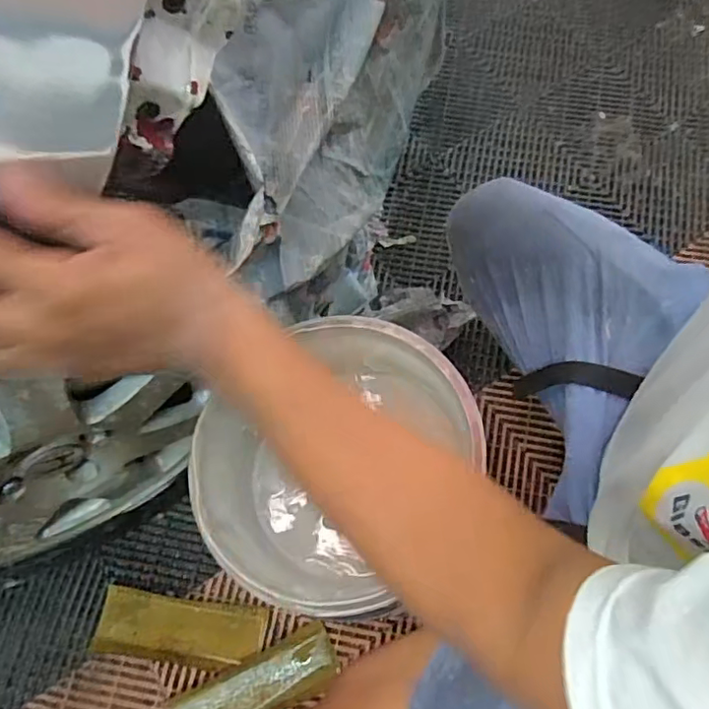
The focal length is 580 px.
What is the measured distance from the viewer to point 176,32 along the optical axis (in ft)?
1.24

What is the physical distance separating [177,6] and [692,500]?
0.41 m

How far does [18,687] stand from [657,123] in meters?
1.38

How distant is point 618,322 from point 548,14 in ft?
2.92

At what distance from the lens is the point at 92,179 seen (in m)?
0.35

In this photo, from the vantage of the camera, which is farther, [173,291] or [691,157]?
[691,157]

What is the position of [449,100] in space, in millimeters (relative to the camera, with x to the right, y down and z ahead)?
(189, -492, 1104)

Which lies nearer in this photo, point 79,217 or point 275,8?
point 79,217

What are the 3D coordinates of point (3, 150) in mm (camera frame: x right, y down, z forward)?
(-178, -105, 318)

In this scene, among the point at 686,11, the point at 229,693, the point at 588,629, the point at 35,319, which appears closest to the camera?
the point at 588,629

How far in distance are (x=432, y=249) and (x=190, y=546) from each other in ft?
2.03

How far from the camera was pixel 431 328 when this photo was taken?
882 mm

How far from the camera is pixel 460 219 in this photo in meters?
0.70

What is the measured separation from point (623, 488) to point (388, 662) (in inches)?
10.82

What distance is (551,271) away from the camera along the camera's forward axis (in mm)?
616

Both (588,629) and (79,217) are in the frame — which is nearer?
(588,629)

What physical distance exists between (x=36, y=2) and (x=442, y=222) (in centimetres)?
79.7

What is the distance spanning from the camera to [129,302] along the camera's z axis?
315mm

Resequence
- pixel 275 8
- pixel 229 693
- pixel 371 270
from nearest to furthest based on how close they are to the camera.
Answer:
pixel 275 8 < pixel 229 693 < pixel 371 270

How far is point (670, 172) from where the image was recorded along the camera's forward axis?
99.5cm

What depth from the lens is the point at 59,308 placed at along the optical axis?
0.997ft

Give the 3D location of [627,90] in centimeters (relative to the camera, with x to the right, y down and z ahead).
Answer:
(53.4, -51.5, 107.0)

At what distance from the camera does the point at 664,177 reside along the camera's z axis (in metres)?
0.99
